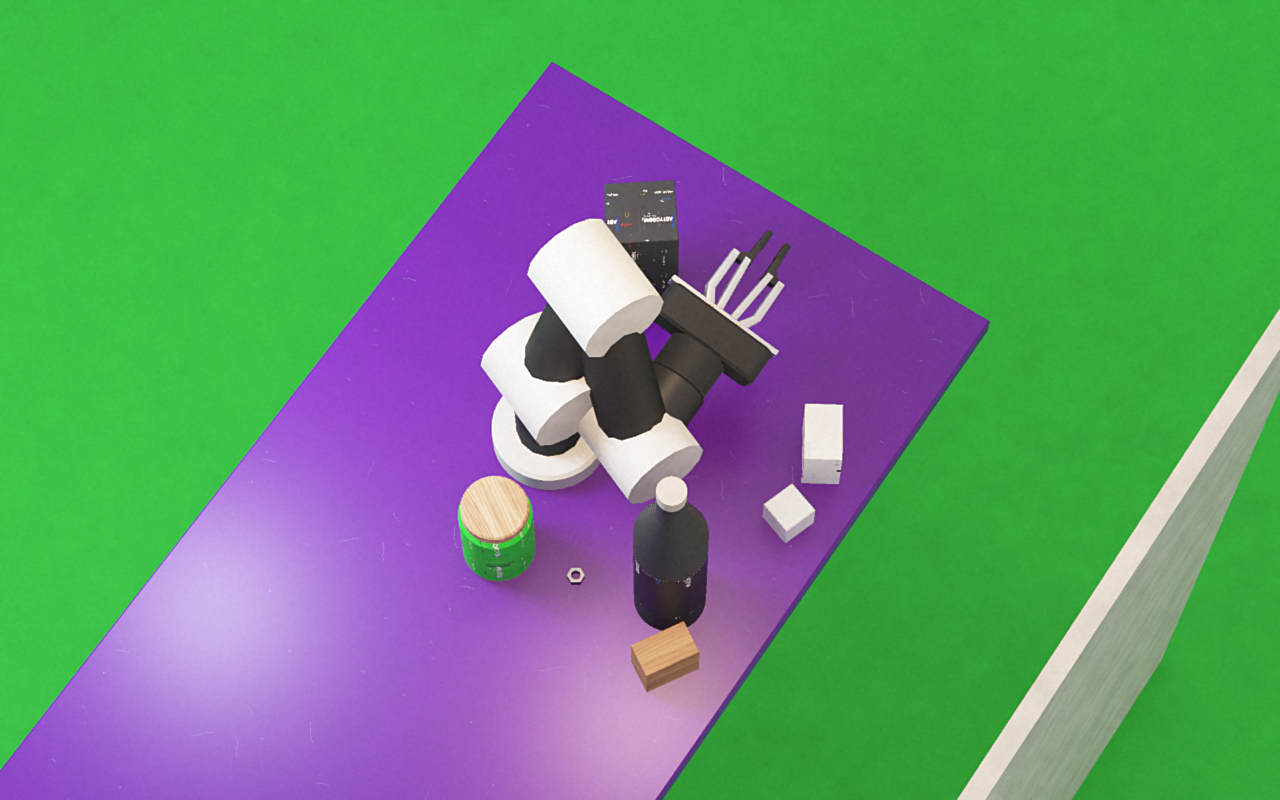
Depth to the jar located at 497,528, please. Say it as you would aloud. Three hundred thirty-eight centimetres
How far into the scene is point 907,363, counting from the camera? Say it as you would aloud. Three hundred fifty-eight centimetres
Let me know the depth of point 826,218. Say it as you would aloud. Four hundred thirty-eight centimetres
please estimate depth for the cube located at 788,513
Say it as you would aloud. Three hundred forty-seven centimetres
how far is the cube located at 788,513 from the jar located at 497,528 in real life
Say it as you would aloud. Thirty-two centimetres
